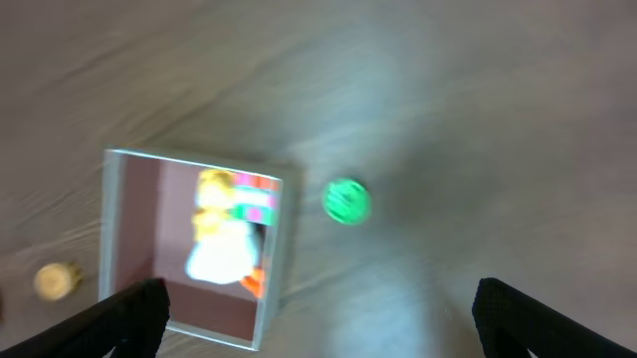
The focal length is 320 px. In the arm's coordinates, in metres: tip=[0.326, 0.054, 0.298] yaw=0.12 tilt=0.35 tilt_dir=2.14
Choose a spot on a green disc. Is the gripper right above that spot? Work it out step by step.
Green disc: pixel (345, 198)
Where the gripper would land: (356, 179)
Offset right in the image ~ -0.010 m
Offset up in the image ~ -0.020 m
Image right, in the arm's axes = (cos(yaw), sin(yaw)) = (cos(0.12), sin(0.12)) = (0.993, 0.120)
Image up, in the arm's axes = (-sin(yaw), cos(yaw)) = (-0.120, 0.993)
Move = offset right * image right + offset up * image up = -0.010 * (0.993, 0.120) + (-0.020) * (-0.120, 0.993) = (-0.008, -0.021) m
Goal = tip + move = (0.326, 0.054) + (-0.008, -0.021) = (0.318, 0.033) m
Distance to move = sqrt((-0.008)**2 + (-0.021)**2) = 0.022 m
Lined up (within 0.02 m)? 0.022 >= 0.02, so no
